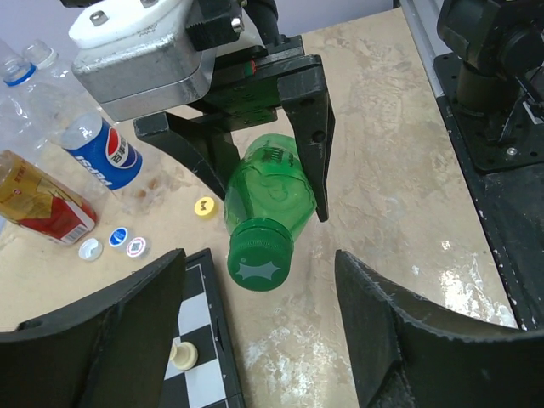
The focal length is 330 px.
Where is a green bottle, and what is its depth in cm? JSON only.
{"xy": [269, 200], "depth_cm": 18.0}
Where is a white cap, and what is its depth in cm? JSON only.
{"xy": [91, 248], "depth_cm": 45.8}
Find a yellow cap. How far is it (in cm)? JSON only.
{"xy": [205, 207], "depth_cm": 43.5}
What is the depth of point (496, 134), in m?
0.363
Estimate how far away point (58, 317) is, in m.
0.081
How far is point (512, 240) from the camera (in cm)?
31.3
